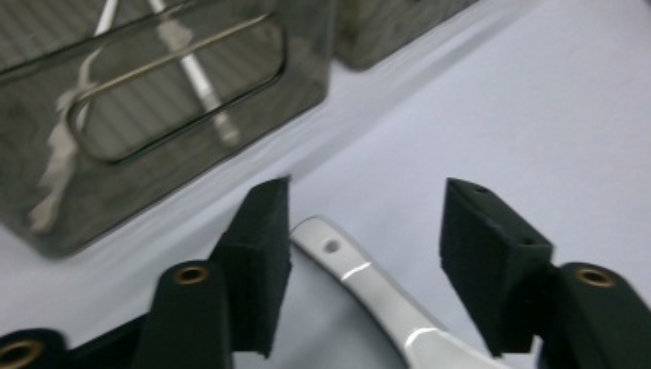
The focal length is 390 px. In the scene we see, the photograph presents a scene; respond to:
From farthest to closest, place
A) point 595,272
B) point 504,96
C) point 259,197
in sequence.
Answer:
point 504,96
point 259,197
point 595,272

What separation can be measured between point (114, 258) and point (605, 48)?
31.2cm

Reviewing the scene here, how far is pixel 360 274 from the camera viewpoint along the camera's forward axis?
6.04 inches

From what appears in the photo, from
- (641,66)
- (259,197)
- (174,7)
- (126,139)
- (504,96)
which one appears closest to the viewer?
(259,197)

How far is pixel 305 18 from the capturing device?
161 millimetres

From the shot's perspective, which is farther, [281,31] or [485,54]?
[485,54]

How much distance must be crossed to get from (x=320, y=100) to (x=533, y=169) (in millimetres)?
114

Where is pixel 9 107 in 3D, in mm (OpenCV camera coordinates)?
(-86, -21, 106)

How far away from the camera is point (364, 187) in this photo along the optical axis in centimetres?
18.0

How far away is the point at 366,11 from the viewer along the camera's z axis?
19.4cm

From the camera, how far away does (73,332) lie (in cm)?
13.8

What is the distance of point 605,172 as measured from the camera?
19.0 cm

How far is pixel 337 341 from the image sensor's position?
0.14 meters

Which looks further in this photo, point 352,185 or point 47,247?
point 352,185

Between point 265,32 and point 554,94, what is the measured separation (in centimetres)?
17.3

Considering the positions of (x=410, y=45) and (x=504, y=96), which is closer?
(x=504, y=96)

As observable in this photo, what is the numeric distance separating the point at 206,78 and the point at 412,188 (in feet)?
0.40

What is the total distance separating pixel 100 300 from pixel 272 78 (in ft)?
0.37

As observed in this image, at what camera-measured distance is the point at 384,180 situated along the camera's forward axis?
18.2 cm

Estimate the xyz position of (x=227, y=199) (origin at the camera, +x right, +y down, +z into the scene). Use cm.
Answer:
(-4.4, 0.7, 17.3)

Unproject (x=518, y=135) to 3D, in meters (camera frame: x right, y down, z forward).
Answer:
(0.103, -0.026, 0.202)

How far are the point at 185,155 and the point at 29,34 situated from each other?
0.16 m

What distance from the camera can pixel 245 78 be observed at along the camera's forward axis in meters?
0.21
